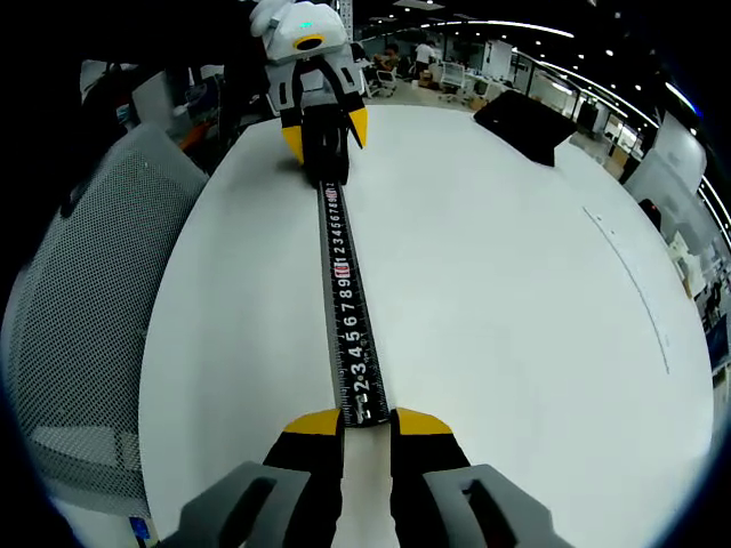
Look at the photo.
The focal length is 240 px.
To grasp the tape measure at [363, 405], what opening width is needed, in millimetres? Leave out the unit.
26

